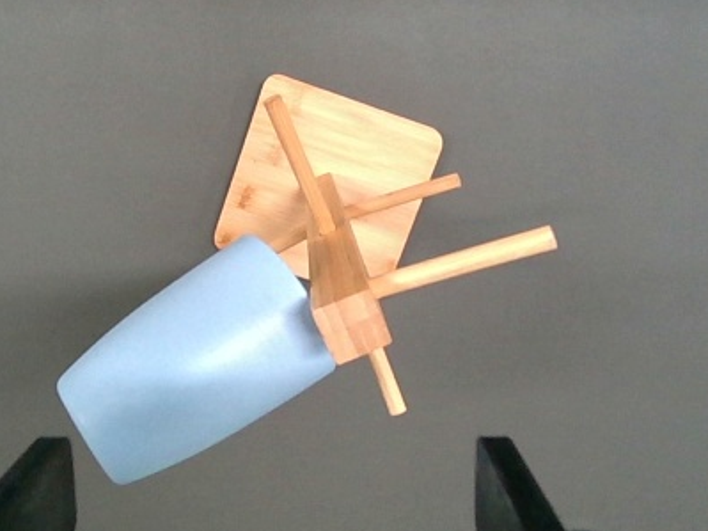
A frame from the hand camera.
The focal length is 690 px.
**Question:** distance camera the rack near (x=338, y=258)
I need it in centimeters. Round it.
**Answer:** 33 centimeters.

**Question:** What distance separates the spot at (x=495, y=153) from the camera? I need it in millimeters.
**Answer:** 605 millimeters.

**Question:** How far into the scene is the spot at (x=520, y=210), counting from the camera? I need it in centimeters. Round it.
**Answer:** 62 centimeters.

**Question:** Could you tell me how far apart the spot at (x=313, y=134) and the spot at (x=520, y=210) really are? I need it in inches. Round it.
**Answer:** 8 inches.

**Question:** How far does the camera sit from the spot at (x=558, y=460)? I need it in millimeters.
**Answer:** 685 millimeters.

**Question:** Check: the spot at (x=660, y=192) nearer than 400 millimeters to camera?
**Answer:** Nope.

